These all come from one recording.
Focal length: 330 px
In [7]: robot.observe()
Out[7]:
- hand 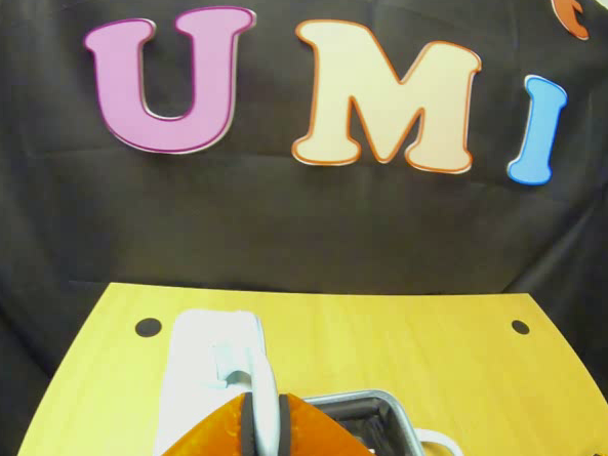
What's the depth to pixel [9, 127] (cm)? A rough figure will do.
45 cm.

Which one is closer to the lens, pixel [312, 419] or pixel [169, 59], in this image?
Pixel [312, 419].

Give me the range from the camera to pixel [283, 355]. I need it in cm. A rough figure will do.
53 cm.

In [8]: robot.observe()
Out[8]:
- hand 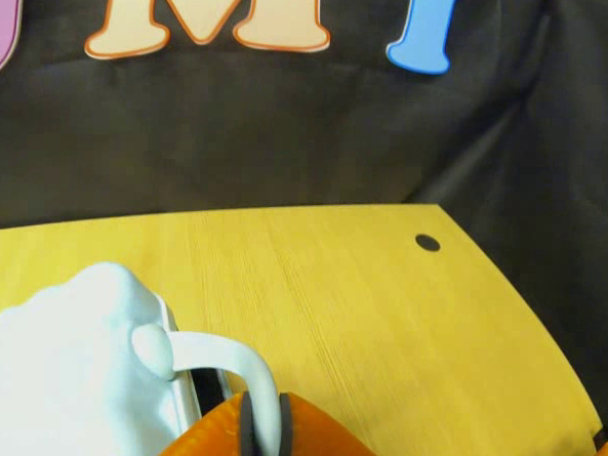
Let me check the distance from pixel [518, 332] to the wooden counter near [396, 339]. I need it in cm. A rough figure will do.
26 cm.

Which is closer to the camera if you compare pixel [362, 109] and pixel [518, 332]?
Pixel [518, 332].

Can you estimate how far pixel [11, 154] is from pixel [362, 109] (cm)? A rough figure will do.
63 cm.

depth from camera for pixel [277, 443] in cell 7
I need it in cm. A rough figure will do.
9 cm.

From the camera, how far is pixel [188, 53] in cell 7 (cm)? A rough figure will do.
45 cm.

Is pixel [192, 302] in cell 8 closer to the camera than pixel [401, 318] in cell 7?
Yes.

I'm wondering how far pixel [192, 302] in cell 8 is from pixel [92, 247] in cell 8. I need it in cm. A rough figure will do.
22 cm.

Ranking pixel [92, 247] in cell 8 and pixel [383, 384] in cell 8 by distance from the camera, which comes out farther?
Pixel [92, 247] in cell 8.

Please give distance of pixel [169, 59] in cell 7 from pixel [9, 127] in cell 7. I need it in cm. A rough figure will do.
39 cm.

